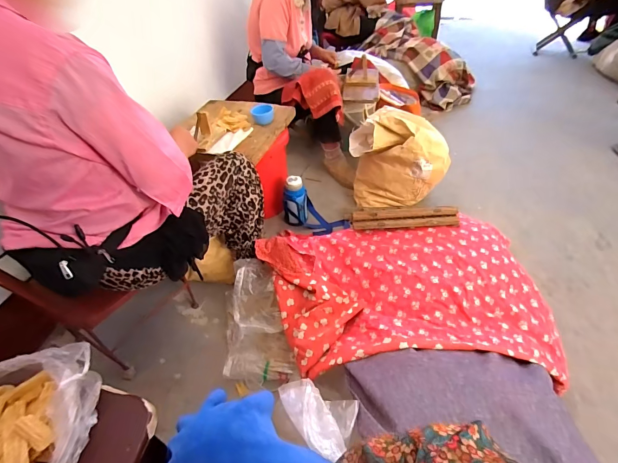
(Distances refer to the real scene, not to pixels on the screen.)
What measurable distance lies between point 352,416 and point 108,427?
0.400 meters

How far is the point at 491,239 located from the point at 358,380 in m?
0.607

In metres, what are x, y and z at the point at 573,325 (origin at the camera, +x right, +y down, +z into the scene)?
(0.803, 0.286, 1.034)

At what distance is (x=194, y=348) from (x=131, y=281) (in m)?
0.390

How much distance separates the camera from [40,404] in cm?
48.0

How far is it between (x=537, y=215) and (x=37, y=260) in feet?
5.403

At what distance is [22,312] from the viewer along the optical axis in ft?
3.217

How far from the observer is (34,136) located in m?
0.534

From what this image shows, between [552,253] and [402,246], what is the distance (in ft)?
2.227

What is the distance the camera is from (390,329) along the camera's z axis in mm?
799

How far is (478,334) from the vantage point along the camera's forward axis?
0.790 meters

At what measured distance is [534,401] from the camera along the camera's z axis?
2.072ft

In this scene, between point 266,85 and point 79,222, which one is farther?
point 266,85

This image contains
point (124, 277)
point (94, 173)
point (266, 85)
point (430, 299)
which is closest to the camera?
point (94, 173)

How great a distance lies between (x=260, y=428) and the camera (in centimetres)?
44.8

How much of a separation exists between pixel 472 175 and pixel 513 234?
303 mm

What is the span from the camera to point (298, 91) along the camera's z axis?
142.1cm

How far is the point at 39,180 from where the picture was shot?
61.6cm

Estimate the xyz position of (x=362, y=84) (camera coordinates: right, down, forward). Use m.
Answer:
(0.250, -0.691, 1.596)

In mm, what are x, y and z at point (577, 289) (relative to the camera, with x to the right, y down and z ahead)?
(902, 196, 1142)

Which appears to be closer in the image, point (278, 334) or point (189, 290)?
point (278, 334)

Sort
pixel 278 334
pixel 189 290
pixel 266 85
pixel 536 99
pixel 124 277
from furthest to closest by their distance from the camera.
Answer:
pixel 536 99
pixel 266 85
pixel 189 290
pixel 278 334
pixel 124 277

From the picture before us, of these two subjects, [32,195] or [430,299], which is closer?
[32,195]
